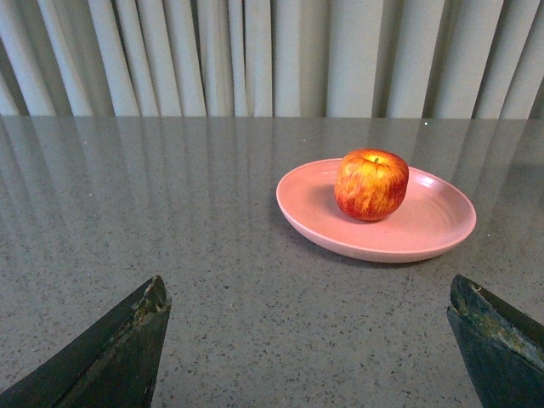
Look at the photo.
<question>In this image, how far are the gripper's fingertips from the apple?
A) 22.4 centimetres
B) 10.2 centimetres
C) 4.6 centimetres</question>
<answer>A)</answer>
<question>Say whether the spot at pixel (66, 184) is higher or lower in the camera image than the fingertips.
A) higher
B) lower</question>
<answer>A)</answer>
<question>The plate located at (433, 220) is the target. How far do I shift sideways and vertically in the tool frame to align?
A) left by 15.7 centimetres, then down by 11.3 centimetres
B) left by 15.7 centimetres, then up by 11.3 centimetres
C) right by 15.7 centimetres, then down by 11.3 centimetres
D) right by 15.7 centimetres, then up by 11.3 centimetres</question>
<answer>C)</answer>
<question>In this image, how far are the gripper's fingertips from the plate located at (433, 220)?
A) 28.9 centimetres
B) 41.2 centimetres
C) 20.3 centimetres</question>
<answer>A)</answer>
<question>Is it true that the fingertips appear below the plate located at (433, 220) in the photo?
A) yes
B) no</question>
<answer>A)</answer>
